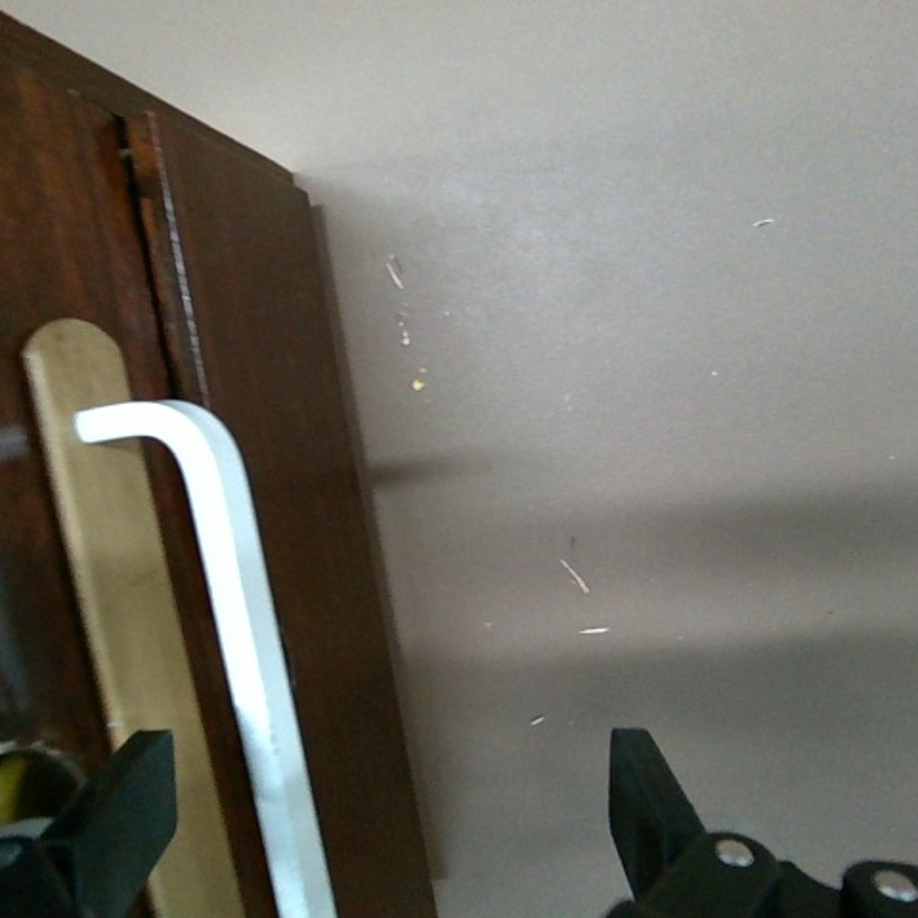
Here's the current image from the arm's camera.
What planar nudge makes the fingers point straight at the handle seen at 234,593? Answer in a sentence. Shift it 1.4 inches left and 1.4 inches up.
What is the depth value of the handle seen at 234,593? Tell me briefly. Approximately 6.4 inches.
